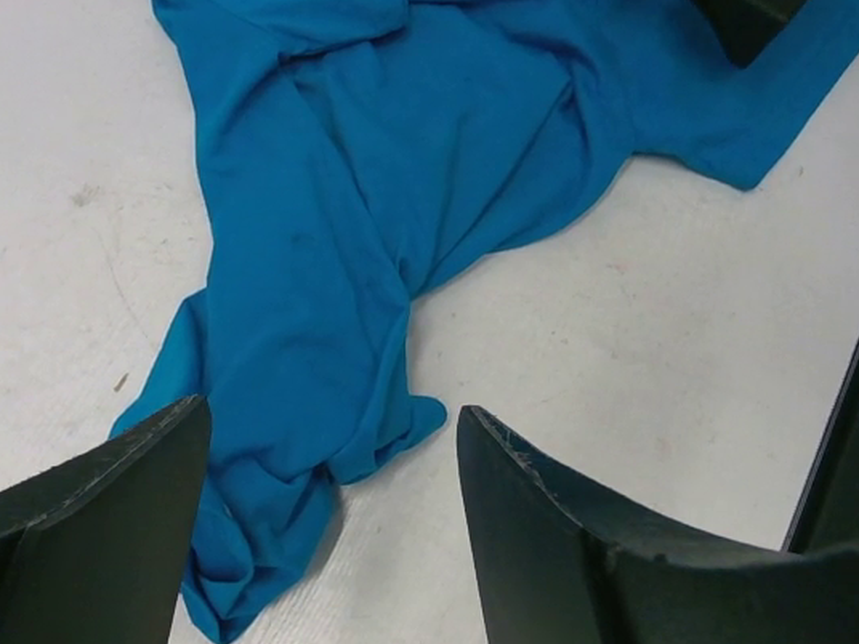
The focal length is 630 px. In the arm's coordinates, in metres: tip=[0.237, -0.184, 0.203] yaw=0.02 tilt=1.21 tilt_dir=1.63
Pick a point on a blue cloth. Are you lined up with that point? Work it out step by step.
Blue cloth: pixel (412, 114)
Going straight down, the gripper lands at: (382, 495)
Gap right in the picture ≈ 0.020 m
Gap up in the picture ≈ 0.220 m
Picture right, in the arm's axes = (cos(yaw), sin(yaw)) = (cos(0.02), sin(0.02)) = (1.000, 0.020)
Picture up, in the arm's axes = (-sin(yaw), cos(yaw)) = (-0.020, 1.000)
Move = gap right × picture right + gap up × picture up = 0.020 × (1.000, 0.020) + 0.220 × (-0.020, 1.000) = (0.016, 0.220) m
Target = tip + move = (0.237, -0.184) + (0.016, 0.220) = (0.253, 0.036) m
Distance to move = √(0.016² + 0.220²) = 0.221 m
Lined up (within 0.02 m)? 0.221 ≥ 0.02, so no
